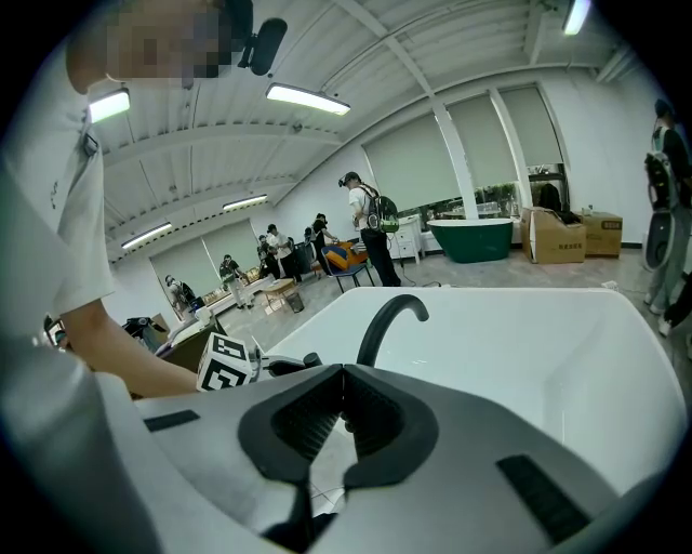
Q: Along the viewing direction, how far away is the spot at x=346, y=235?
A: Maybe 3.85 m.
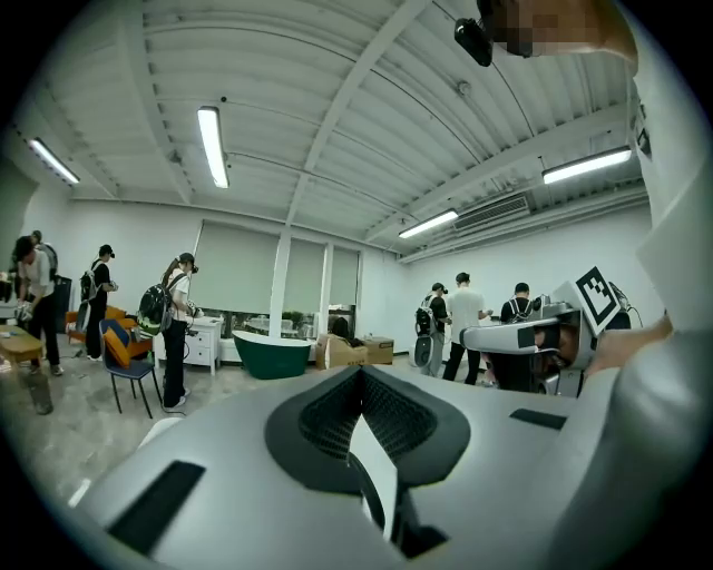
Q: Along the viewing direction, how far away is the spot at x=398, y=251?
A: Maybe 4.04 m.
